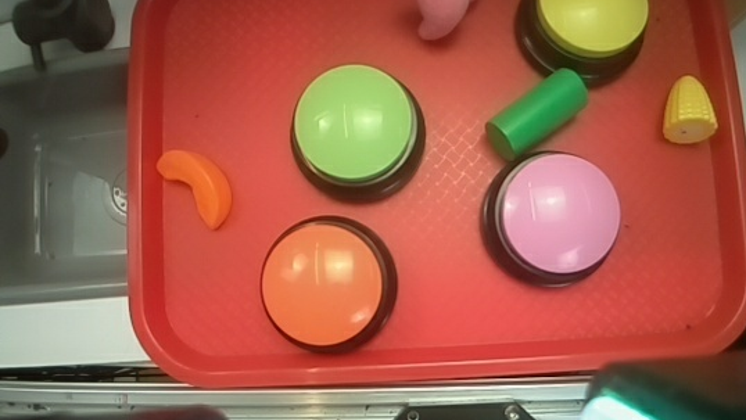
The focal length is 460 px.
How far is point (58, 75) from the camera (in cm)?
31.4
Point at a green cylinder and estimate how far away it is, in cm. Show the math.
Position in the image: (540, 114)
Edges: (494, 147), (583, 80)
Apparent span = sqrt((583 - 494)**2 + (147 - 80)**2) = 111 px
Actual span ~ 6.7 cm
Distance from the camera = focal length * actual span / apparent span = 460 * 6.7 / 111 = 27.8 cm
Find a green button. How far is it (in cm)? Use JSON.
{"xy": [357, 126], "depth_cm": 27.5}
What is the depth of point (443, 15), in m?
0.27
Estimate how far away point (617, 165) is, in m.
0.30
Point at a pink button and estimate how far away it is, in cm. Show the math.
Position in the image: (558, 216)
Edges: (499, 214), (620, 214)
Apparent span = 620 - 499 = 121 px
Actual span ~ 7.4 cm
Distance from the camera = focal length * actual span / apparent span = 460 * 7.4 / 121 = 28.1 cm
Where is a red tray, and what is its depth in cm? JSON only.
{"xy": [721, 210], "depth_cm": 30.2}
